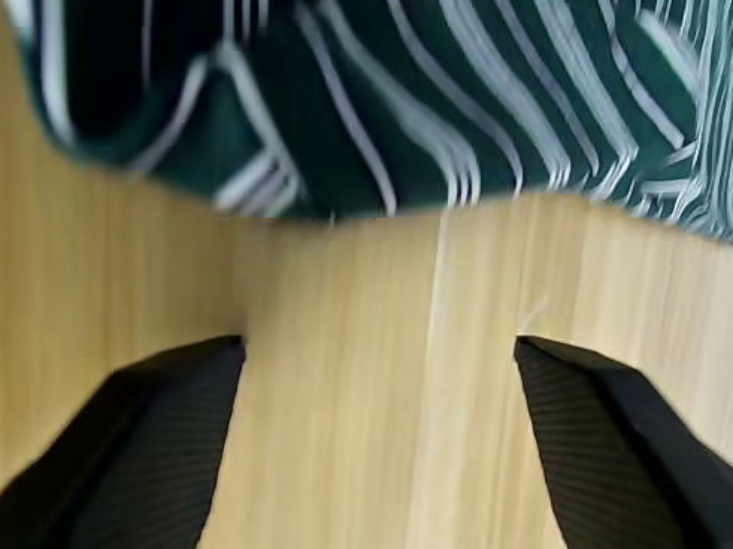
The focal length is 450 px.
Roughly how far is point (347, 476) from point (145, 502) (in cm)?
8.5

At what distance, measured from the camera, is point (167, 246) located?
94mm

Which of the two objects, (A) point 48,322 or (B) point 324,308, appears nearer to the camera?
(A) point 48,322

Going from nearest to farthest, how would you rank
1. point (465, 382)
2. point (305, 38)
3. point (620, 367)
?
point (620, 367), point (305, 38), point (465, 382)

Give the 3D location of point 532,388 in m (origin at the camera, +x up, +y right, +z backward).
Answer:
(-0.024, 0.034, -0.095)

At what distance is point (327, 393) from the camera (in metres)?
0.125

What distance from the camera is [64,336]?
86mm

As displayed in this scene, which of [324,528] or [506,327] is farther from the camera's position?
[506,327]

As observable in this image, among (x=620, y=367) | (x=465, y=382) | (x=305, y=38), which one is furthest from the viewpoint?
(x=465, y=382)

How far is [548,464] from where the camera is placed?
3.43 inches

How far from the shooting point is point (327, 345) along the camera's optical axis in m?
0.123

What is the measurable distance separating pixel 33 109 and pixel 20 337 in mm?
43

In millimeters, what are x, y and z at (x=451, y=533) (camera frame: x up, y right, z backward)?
(-101, 33, -172)

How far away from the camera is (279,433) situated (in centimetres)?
11.5

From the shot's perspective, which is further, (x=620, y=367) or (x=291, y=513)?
(x=291, y=513)

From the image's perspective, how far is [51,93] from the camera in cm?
8.1

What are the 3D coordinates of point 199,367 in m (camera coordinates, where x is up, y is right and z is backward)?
(-0.016, -0.028, -0.074)

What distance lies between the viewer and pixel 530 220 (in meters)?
0.176

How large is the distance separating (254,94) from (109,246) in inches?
1.85

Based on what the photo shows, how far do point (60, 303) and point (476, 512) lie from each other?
6.64 inches

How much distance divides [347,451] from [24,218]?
101mm

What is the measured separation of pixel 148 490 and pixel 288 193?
0.073 metres

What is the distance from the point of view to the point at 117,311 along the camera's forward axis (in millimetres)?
90
